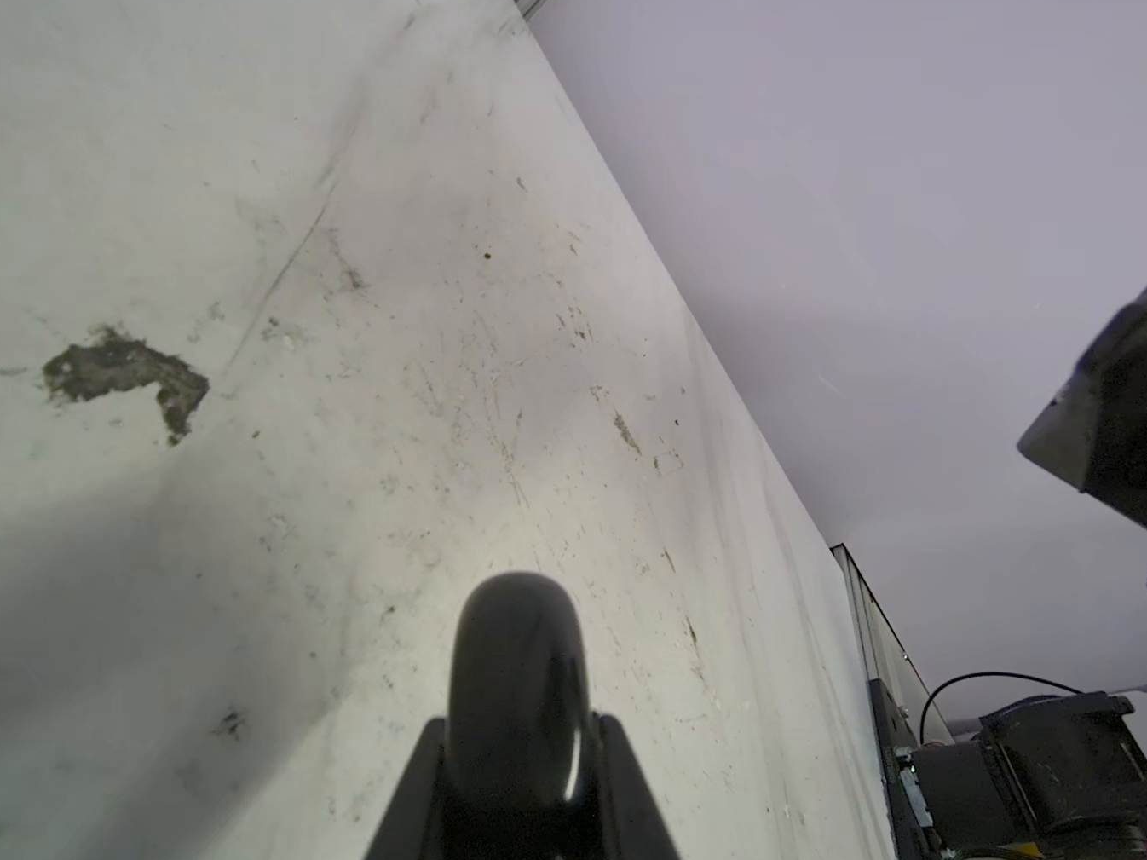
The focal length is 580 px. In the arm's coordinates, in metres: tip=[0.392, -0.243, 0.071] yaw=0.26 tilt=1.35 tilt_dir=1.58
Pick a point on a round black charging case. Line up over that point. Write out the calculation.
Round black charging case: at (519, 658)
Where the gripper would land: (338, 811)
Error right in the picture ≈ -0.019 m, after correcting for the viewing angle (in raw pixels, the point is right of the landing spot)
Error up in the picture ≈ 0.003 m
Picture right, in the arm's axes = (cos(yaw), sin(yaw)) = (cos(0.26), sin(0.26)) = (0.966, 0.257)
Picture up, in the arm's axes = (-sin(yaw), cos(yaw)) = (-0.257, 0.966)
Move = error right · picture right + error up · picture up = -0.019 · (0.966, 0.257) + 0.003 · (-0.257, 0.966) = (-0.019, -0.002) m
Target = tip + move = (0.392, -0.243) + (-0.019, -0.002) = (0.373, -0.245) m
Length of the move = √((-0.019)² + (-0.002)²) = 0.019 m
Already lined up (within 0.02 m)? 0.019 < 0.02, so yes
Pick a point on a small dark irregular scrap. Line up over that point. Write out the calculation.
Small dark irregular scrap: at (119, 379)
Where the gripper would land: (338, 811)
Error right in the picture ≈ -0.075 m
Error up in the picture ≈ 0.064 m
Picture right, in the arm's axes = (cos(yaw), sin(yaw)) = (cos(0.26), sin(0.26)) = (0.966, 0.257)
Picture up, in the arm's axes = (-sin(yaw), cos(yaw)) = (-0.257, 0.966)
Move = error right · picture right + error up · picture up = -0.075 · (0.966, 0.257) + 0.064 · (-0.257, 0.966) = (-0.089, 0.043) m
Target = tip + move = (0.392, -0.243) + (-0.089, 0.043) = (0.303, -0.200) m
Length of the move = √((-0.089)² + 0.043²) = 0.099 m
Already lined up (within 0.02 m)? 0.099 ≥ 0.02, so no
